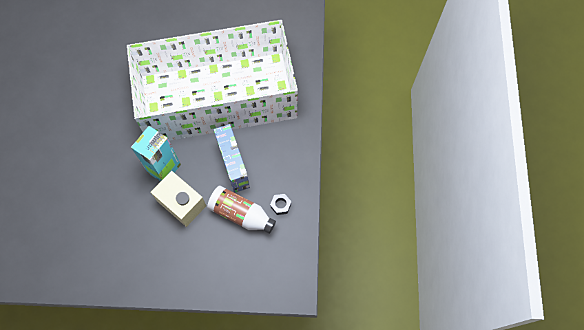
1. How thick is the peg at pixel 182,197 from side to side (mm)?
27
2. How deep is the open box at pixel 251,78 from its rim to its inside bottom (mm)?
128
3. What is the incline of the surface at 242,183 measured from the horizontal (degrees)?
90
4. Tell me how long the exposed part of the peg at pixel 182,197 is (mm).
9
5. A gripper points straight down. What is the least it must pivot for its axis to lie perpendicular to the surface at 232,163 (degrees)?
0
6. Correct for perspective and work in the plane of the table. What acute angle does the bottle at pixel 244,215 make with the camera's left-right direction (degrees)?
28
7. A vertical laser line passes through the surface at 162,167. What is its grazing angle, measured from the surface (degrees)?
0
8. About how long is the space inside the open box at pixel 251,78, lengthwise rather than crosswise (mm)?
327
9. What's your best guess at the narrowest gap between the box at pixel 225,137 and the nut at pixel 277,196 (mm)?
58
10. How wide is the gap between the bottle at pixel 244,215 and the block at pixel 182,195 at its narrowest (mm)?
12
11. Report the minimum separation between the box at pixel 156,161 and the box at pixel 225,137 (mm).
90
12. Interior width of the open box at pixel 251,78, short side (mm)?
170
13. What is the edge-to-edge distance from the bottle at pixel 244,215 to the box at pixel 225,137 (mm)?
7
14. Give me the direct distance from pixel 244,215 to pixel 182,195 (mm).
129
